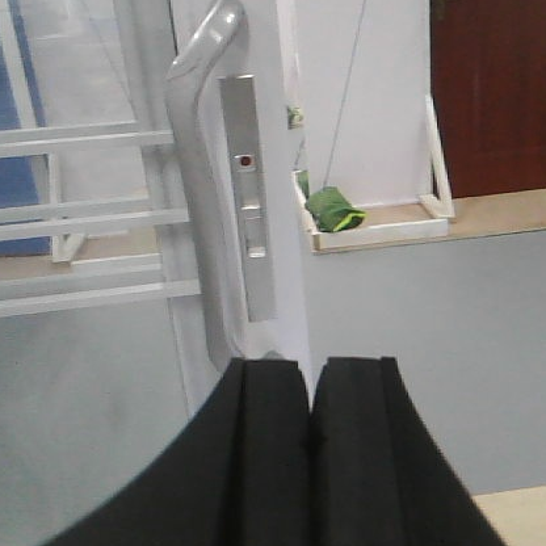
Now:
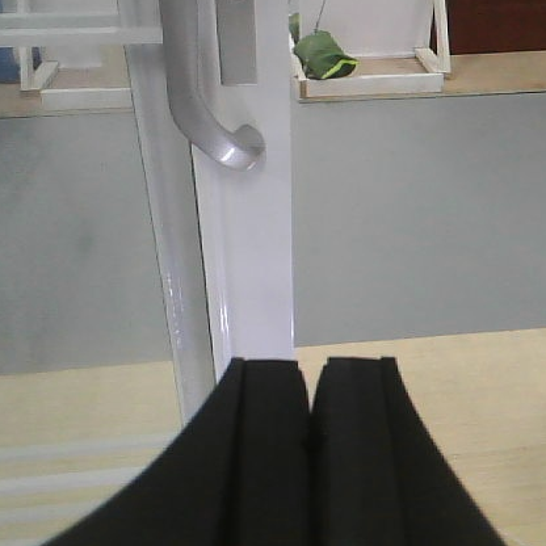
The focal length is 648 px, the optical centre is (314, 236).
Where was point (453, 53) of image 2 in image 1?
[455, 197]
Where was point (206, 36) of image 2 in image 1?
[236, 284]
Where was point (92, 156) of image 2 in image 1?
[137, 385]
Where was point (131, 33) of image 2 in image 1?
[173, 287]
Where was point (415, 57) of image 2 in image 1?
[419, 203]
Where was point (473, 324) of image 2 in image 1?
[505, 481]
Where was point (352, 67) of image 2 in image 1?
[361, 219]
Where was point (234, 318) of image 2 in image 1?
hidden
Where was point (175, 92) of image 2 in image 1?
[212, 340]
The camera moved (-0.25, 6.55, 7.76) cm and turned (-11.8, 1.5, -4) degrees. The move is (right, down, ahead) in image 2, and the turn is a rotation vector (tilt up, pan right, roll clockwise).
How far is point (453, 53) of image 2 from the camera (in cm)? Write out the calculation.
In image 1: (455, 197)
Lens distortion: small
With the camera's turn undone = (455, 197) rotated by (11.8, -1.5, 4) degrees = (449, 70)
Disparity in y = 70 - 53 = 17 px
Pixels from centre = 70 - 236 = -166 px
Depth = (focal length × move down - pixels from centre × move ahead) / disparity = (648 × 6.55 - (-166) × 7.76) / 17 = (4244.4 - (-1288.16)) / 17 = 5532.56 / 17 = 325.4 cm
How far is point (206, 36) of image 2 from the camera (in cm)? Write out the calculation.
In image 1: (236, 284)
Lens distortion: small
With the camera's turn undone = (236, 284) rotated by (11.8, -1.5, 4) degrees = (220, 144)
Disparity in y = 144 - 36 = 108 px
Pixels from centre = 144 - 236 = -92 px
Depth = (focal length × move down - pixels from centre × move ahead) / disparity = (648 × 6.55 - (-92) × 7.76) / 108 = (4244.4 - (-713.92)) / 108 = 4958.32 / 108 = 45.9 cm
